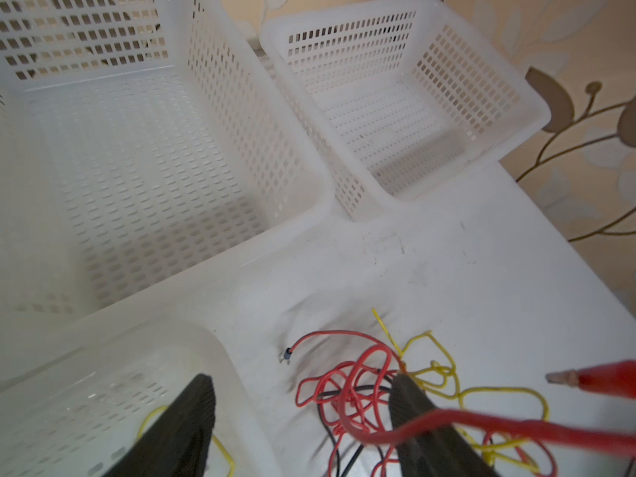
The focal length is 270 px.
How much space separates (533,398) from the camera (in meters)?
0.330

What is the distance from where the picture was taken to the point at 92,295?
0.232 metres

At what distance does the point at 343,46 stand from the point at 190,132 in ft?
0.796

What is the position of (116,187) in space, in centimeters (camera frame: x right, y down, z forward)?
(-21.9, -5.1, 27.4)

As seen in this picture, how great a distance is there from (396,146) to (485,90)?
0.164m

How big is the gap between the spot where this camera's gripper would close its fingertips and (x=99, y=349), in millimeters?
127

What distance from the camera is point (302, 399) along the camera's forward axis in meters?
0.257

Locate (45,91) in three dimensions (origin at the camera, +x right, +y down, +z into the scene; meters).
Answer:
(-0.318, -0.160, 0.290)

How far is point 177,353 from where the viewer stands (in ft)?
0.534

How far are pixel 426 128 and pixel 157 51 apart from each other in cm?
41.9

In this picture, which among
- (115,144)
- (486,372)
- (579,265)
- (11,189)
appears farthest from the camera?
(579,265)

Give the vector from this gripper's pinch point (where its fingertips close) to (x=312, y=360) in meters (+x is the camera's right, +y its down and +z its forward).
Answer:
(-0.001, 0.066, 0.179)

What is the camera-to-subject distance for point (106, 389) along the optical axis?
6.02 inches

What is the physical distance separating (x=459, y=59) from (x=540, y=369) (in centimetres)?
43.8

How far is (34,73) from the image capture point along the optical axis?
282mm

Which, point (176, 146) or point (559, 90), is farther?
point (559, 90)

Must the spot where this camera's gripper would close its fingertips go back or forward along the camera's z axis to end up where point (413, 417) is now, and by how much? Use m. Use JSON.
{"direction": "back", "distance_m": 0.017}

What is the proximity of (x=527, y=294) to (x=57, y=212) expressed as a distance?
22.75 inches

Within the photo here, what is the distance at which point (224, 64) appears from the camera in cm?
29.1

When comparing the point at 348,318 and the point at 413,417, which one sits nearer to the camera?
the point at 413,417

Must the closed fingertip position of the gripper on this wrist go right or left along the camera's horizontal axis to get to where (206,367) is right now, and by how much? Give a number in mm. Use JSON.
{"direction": "left", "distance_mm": 61}

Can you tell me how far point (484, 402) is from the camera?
311 millimetres

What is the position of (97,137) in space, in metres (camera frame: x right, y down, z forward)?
(-0.253, -0.108, 0.289)

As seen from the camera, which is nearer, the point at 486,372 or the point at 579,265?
the point at 486,372

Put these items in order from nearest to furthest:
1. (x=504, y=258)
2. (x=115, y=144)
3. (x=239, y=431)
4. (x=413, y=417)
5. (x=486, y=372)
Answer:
(x=413, y=417) < (x=239, y=431) < (x=115, y=144) < (x=486, y=372) < (x=504, y=258)

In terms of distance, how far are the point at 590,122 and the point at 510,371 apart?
1.271 ft

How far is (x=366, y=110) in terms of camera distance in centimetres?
44.0
